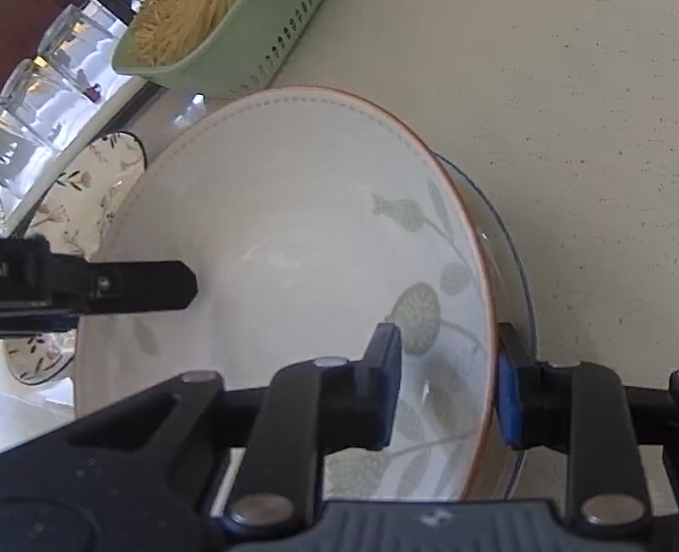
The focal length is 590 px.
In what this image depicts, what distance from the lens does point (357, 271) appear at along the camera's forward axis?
0.188 meters

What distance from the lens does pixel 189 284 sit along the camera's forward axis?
0.217 metres

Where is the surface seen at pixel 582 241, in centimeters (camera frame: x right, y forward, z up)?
(8.4, 19.5, 1.1)

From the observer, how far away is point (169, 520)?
58mm

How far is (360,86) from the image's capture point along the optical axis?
29.9 cm

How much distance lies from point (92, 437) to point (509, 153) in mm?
195

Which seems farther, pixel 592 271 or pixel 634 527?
pixel 592 271

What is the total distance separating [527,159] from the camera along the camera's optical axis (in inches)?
8.71

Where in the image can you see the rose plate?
(515, 277)

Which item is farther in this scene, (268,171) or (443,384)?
(268,171)

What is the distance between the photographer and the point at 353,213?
18.7cm

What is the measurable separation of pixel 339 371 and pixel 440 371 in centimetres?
6.0

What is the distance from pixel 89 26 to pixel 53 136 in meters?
0.113

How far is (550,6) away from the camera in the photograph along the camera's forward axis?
242 mm

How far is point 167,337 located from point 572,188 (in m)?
0.163

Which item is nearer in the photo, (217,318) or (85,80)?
(217,318)

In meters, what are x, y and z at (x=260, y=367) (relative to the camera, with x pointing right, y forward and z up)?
(-0.028, 0.206, -0.032)

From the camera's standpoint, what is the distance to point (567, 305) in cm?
19.1
